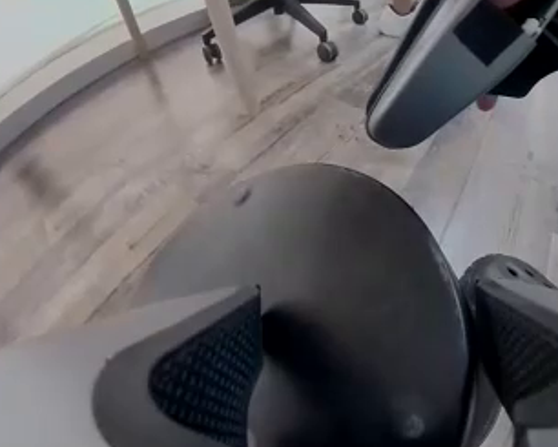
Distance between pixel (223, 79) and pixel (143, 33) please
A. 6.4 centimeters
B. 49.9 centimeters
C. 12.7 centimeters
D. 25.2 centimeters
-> B
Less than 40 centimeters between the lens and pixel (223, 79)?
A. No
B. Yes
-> A
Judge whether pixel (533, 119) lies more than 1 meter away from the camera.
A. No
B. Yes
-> A
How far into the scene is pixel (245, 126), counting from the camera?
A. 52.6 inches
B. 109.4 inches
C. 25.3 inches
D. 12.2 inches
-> C
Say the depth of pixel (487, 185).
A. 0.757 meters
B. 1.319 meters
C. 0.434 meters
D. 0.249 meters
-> C
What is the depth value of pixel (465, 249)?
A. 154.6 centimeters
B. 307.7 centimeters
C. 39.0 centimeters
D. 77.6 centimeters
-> C
